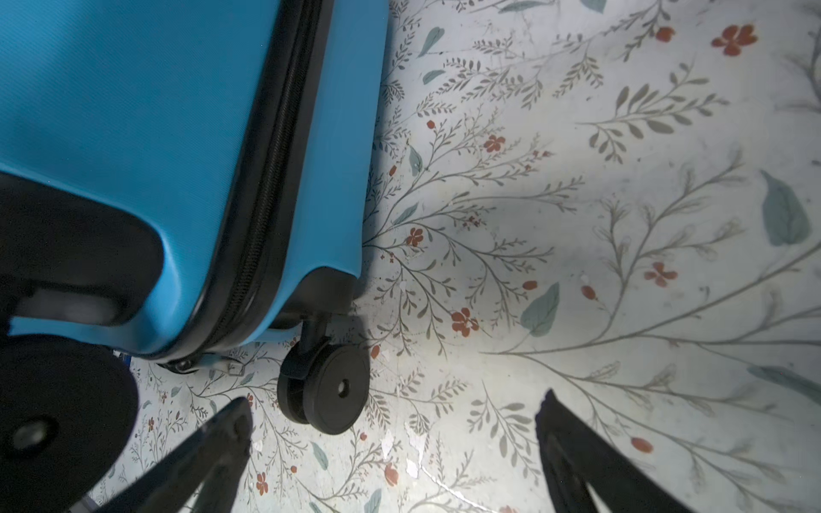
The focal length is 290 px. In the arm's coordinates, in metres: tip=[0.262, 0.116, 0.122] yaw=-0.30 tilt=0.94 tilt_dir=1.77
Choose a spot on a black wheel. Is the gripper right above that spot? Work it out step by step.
Black wheel: pixel (289, 387)
Spot straight below the gripper: (488, 384)
Offset right in the image ≈ -0.119 m
Offset up in the image ≈ -0.002 m
Image right, in the arm's axes = (cos(yaw), sin(yaw)) = (cos(-0.30), sin(-0.30)) = (0.955, -0.296)
Image up, in the arm's axes = (-sin(yaw), cos(yaw)) = (0.296, 0.955)
Move = offset right · image right + offset up · image up = -0.119 · (0.955, -0.296) + (-0.002) · (0.296, 0.955) = (-0.114, 0.033) m
New position = tip + move = (0.262, 0.116) + (-0.114, 0.033) = (0.148, 0.149) m
Length of the move = √((-0.114)² + 0.033²) = 0.119 m
Lined up (within 0.02 m)? 0.119 ≥ 0.02, so no
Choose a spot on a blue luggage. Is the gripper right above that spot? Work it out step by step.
Blue luggage: pixel (186, 120)
Spot straight below the gripper: (488, 384)
Offset right in the image ≈ -0.076 m
Offset up in the image ≈ 0.111 m
Image right, in the arm's axes = (cos(yaw), sin(yaw)) = (cos(-0.30), sin(-0.30)) = (0.955, -0.296)
Image up, in the arm's axes = (-sin(yaw), cos(yaw)) = (0.296, 0.955)
Move = offset right · image right + offset up · image up = -0.076 · (0.955, -0.296) + 0.111 · (0.296, 0.955) = (-0.040, 0.129) m
New position = tip + move = (0.262, 0.116) + (-0.040, 0.129) = (0.222, 0.245) m
Length of the move = √((-0.040)² + 0.129²) = 0.135 m
Lined up (within 0.02 m)? 0.135 ≥ 0.02, so no
